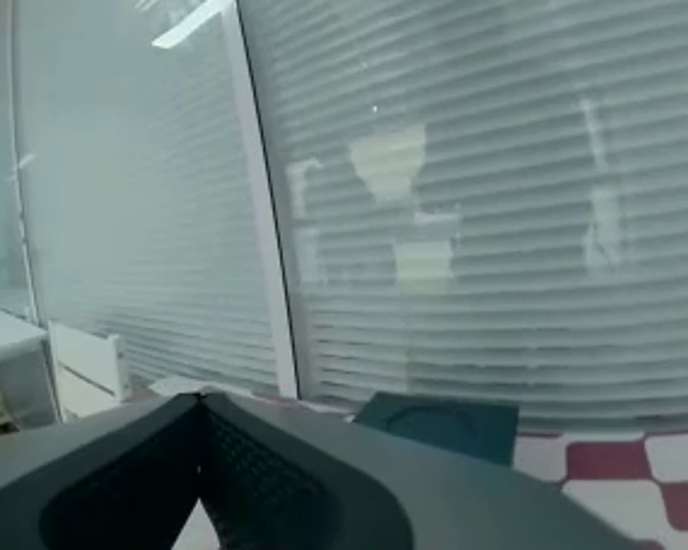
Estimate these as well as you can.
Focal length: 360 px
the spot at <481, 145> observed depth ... 38.5cm
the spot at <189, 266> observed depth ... 59.7cm
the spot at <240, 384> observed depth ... 60.0cm
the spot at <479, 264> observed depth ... 41.7cm
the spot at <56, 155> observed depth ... 72.8cm
